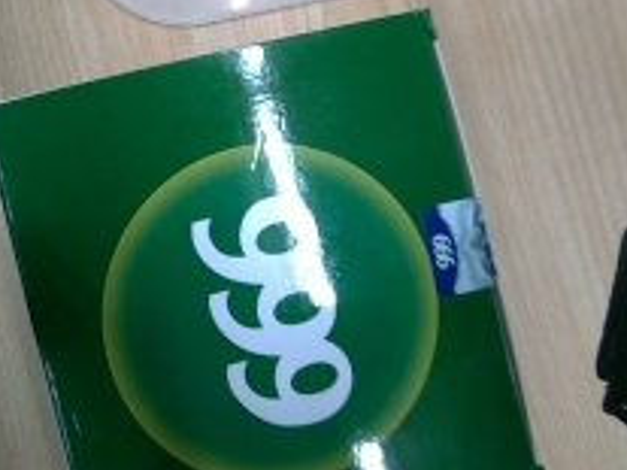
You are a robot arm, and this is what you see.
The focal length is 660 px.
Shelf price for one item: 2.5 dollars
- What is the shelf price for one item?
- 2.5 dollars
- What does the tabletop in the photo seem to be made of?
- Wood or wood-look laminate
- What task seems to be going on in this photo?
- The camera seems to be viewing a shiny green box from above, perhaps in order to pick it up.
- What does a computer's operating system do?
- It manages the computer's hardware and lets other programs run.
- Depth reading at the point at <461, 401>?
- 115 millimeters
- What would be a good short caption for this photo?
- Glossy green box on a table
